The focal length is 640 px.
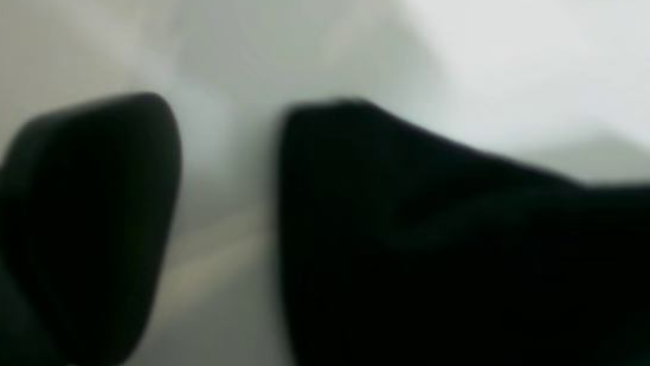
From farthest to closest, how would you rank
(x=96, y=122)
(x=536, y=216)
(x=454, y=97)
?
1. (x=454, y=97)
2. (x=536, y=216)
3. (x=96, y=122)

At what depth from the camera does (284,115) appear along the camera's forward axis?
136 millimetres

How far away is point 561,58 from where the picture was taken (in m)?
0.147

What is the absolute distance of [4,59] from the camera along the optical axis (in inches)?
5.13

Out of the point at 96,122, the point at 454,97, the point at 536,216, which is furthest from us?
the point at 454,97

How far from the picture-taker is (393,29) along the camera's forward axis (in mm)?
142

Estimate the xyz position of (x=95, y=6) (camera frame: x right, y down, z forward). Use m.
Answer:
(-0.043, -0.034, 0.134)

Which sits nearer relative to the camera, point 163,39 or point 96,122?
point 96,122

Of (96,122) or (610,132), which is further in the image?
(610,132)

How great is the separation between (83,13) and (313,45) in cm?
4.4

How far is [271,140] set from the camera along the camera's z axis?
0.441ft

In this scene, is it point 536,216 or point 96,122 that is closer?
point 96,122

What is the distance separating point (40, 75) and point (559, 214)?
3.93 inches

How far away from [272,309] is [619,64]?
0.101 metres

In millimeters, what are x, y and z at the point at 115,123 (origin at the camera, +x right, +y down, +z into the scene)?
(-27, -8, 92)

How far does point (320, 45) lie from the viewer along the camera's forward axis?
139 millimetres

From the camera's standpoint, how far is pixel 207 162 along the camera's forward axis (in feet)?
0.435

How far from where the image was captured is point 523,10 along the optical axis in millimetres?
147

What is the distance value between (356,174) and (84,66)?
57mm

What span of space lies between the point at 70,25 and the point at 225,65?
0.029 metres

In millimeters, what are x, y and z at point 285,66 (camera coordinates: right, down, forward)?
(-7, -24, 137)

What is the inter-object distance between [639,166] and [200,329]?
105 millimetres

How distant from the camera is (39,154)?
0.079 metres
